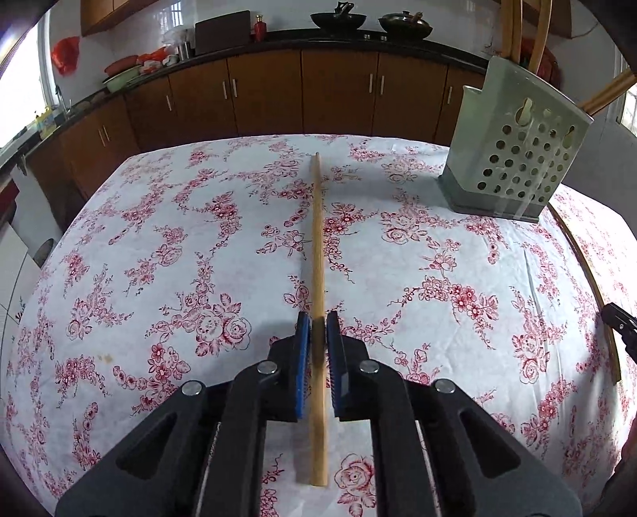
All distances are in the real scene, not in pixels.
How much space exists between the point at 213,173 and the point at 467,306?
252 mm

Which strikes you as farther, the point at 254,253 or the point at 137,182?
the point at 137,182

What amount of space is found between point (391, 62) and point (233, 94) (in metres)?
0.821

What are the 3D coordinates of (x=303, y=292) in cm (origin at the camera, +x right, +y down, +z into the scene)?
(-0.9, 2.0, 14.1)

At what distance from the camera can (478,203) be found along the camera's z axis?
183 mm

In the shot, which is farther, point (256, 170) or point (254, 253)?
point (256, 170)

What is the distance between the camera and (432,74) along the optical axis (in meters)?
0.880

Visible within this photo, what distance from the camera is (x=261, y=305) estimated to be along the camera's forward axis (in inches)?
5.35

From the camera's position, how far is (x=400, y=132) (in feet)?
3.866

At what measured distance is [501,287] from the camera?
140 millimetres

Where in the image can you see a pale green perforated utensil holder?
(518, 151)

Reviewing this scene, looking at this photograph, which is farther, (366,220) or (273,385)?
(366,220)

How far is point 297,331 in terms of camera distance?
3.88 inches

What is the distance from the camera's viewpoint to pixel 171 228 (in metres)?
0.178

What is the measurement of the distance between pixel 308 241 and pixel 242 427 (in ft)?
0.431

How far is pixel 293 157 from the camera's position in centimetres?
23.7

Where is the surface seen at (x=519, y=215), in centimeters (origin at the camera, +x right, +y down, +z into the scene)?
(20.5, -4.3, 18.4)

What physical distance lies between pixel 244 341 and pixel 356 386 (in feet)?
0.243

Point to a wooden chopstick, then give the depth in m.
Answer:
(317, 247), 0.159 m
